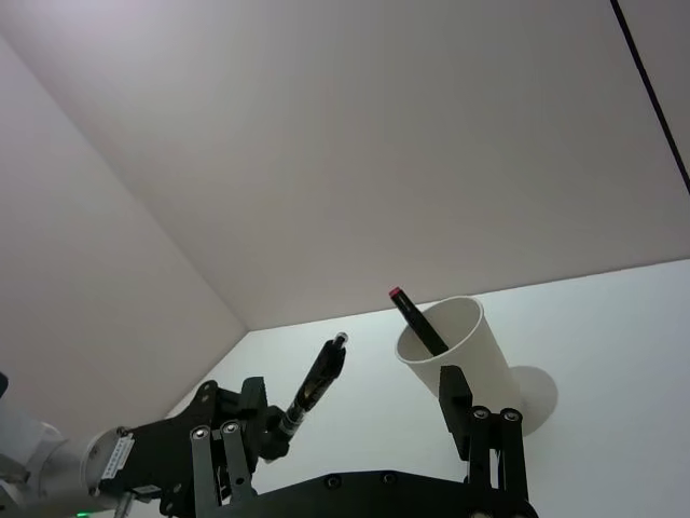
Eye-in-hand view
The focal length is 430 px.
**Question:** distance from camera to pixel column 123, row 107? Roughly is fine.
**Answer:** Approximately 84 cm.

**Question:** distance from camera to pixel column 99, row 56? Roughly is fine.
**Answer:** Approximately 78 cm.

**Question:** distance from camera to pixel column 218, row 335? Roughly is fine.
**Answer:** Approximately 102 cm.

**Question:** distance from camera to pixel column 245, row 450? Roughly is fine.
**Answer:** Approximately 15 cm.

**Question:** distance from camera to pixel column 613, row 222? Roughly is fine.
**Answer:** Approximately 44 cm.

